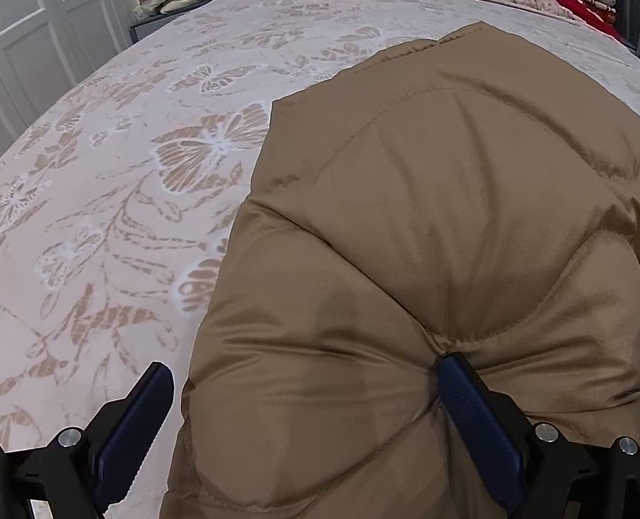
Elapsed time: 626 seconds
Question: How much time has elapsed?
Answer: 626 seconds

Question: I need to know: is the bed at (83, 211) over 40 centimetres from the camera? Return JSON.
Answer: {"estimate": false}

Question: So how far is the spot at pixel (330, 187) from the spot at pixel (368, 368) in centimeters? Return JSON.
Answer: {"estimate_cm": 6.0}

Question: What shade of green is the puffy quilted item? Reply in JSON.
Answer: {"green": false, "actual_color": "brown"}

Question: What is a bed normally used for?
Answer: A bed is normally used for sleeping or resting.

Question: What's the spatial distance between the tan quilted puffer jacket at (440, 255) and the bed at (83, 211) in centimeters? Return JSON.
Answer: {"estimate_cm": 28.7}

Question: What's the distance from my viewpoint to the tan quilted puffer jacket at (440, 255) in centimeters? Return JSON.
Answer: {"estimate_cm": 10.1}

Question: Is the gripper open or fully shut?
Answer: The gripper is open, with its two fingers apart.

